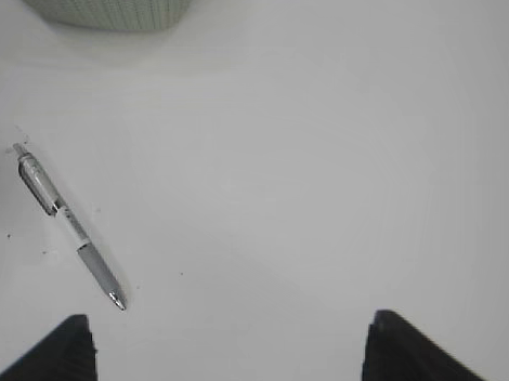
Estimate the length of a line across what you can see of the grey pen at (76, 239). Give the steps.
Physical size ≈ 15.1 cm
Edge pixels: (14, 146), (123, 310)
Size in pixels = √((123 − 14)² + (310 − 146)²) = 197 px
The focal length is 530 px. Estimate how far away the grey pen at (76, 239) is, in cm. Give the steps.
Distance from the camera = focal length × physical size / size in pixels = 530 × 15.1 / 197 = 40.6 cm
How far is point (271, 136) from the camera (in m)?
0.420
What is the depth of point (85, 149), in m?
0.412
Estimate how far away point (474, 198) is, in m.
0.420
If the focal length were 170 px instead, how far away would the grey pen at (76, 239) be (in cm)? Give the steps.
Distance from the camera = focal length × physical size / size in pixels = 170 × 15.1 / 197 = 13.0 cm
